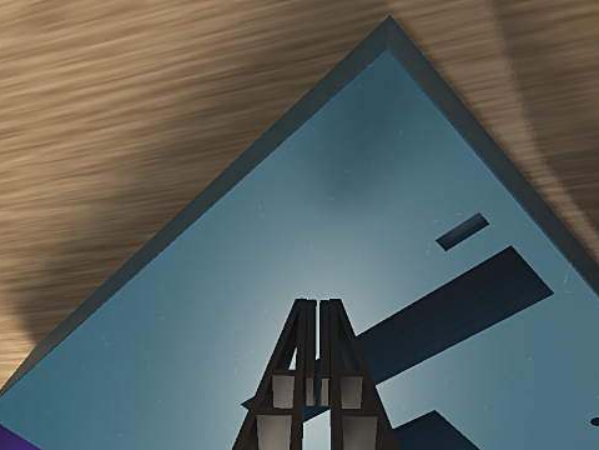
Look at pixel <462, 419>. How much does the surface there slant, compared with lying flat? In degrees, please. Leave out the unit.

0

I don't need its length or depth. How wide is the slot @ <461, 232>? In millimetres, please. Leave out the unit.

5

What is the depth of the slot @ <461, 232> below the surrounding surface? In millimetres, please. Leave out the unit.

3

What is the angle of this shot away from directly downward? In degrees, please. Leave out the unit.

34

